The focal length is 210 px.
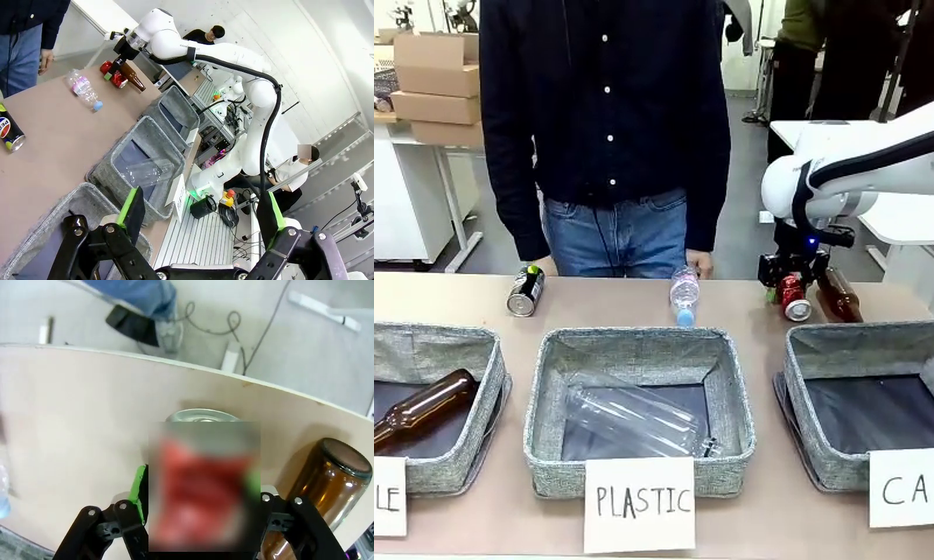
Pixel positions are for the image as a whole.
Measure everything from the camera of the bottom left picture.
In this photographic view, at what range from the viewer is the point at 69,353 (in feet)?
0.423

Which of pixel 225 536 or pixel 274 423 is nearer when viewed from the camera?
pixel 225 536

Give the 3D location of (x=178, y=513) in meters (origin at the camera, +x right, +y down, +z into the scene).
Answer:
(-0.002, 0.041, 0.093)

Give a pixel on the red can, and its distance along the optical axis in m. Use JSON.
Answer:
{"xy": [202, 416], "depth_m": 0.133}

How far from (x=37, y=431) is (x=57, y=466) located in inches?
1.46

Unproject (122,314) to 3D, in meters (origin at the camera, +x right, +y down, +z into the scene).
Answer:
(-0.243, -0.452, 0.753)

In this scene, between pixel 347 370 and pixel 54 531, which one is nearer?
pixel 54 531

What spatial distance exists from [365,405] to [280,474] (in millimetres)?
1063

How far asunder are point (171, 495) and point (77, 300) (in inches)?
39.05

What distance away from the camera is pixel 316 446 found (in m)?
0.136

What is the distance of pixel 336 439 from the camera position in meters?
0.138

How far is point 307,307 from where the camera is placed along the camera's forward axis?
681mm

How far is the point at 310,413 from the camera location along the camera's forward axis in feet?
0.436

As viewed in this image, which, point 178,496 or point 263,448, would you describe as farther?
point 263,448

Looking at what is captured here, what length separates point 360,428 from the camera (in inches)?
5.20

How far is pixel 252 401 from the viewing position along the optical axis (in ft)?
0.440

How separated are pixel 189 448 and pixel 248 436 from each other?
0.103 feet

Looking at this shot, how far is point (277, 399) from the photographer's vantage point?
13.2 centimetres
